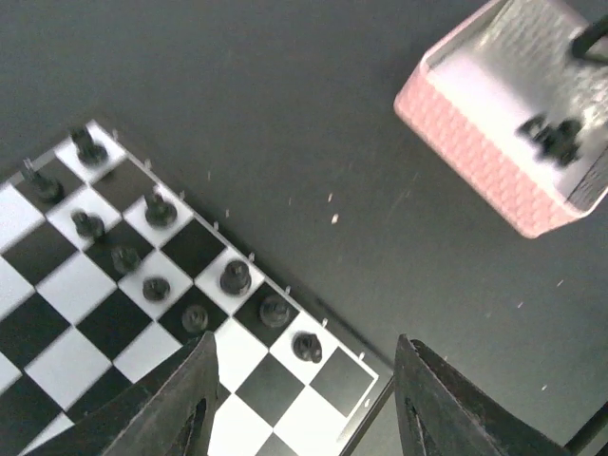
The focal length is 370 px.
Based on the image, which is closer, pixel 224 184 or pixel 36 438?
pixel 36 438

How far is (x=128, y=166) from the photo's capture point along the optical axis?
0.25 m

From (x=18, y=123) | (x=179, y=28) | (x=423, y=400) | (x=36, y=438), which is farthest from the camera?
(x=179, y=28)

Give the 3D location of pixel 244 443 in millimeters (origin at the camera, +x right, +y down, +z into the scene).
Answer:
(-34, 121, 210)

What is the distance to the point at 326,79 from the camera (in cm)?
32.2

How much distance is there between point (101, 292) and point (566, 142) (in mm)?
396

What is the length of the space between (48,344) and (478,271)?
0.29 metres

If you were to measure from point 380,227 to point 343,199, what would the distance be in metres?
0.04

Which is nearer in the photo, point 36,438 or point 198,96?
point 36,438

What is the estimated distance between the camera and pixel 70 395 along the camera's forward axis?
0.20m

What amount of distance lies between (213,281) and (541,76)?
0.38 m

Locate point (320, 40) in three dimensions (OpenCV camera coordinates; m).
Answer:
(0.014, -0.171, 0.335)

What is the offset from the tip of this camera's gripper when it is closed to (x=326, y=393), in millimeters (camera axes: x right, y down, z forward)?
(12, 67, 131)

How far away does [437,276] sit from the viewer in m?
0.28

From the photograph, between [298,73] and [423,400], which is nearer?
[423,400]

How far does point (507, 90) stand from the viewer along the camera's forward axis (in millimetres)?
356

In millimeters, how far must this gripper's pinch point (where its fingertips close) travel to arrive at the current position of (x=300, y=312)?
145

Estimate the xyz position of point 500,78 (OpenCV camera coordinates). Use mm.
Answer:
(190, -148, 360)

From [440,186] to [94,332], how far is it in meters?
0.27

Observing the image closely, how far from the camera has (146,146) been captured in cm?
27.2

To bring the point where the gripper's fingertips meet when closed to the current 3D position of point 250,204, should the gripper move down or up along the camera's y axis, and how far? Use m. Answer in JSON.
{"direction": "up", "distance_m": 0.052}

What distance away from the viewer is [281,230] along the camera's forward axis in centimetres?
27.1

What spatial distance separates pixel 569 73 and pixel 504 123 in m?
0.09

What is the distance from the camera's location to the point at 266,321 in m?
0.23

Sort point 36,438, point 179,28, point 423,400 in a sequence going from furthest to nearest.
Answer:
1. point 179,28
2. point 36,438
3. point 423,400

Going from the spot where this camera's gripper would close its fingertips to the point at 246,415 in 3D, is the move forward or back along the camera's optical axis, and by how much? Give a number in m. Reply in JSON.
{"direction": "forward", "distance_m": 0.119}

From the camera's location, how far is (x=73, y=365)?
20.6cm
